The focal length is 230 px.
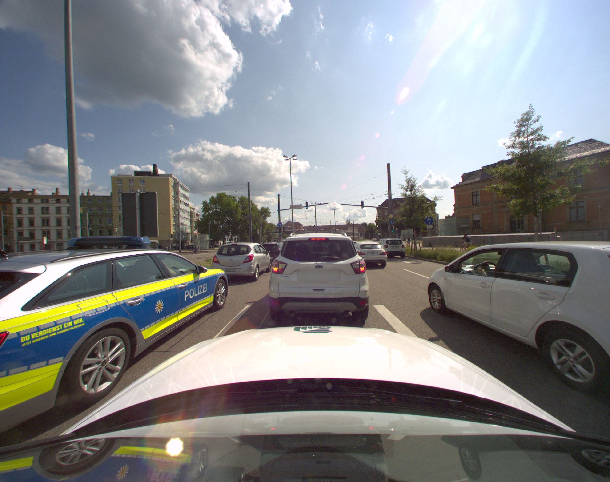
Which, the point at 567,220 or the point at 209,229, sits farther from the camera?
the point at 209,229

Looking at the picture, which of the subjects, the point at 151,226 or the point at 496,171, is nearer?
the point at 151,226

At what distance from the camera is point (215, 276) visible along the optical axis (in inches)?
188

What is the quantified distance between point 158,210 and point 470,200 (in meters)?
50.2

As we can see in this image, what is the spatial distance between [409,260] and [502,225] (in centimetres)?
3280

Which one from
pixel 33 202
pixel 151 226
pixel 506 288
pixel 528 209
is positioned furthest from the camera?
pixel 33 202

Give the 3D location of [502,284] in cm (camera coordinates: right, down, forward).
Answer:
(265, 61, 313)

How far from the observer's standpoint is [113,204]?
67890 millimetres

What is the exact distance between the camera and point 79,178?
5.84 meters

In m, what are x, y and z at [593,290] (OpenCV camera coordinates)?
(2.72, 0.48, 2.18)

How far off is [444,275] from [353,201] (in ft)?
88.0

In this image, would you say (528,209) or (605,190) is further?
(605,190)

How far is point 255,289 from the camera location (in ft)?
23.3

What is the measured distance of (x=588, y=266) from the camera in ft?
7.46

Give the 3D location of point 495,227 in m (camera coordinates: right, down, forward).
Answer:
(31.56, -1.99, 38.61)

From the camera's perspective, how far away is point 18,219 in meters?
63.2

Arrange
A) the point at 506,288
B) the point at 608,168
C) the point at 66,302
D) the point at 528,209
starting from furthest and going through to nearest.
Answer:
the point at 608,168 > the point at 528,209 > the point at 506,288 > the point at 66,302

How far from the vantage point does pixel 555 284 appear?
253 centimetres

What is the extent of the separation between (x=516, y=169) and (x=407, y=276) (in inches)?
236

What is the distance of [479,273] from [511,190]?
25.1ft

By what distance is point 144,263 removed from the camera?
3.40 metres

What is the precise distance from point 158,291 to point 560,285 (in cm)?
477

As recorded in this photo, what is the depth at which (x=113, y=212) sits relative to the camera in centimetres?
6779
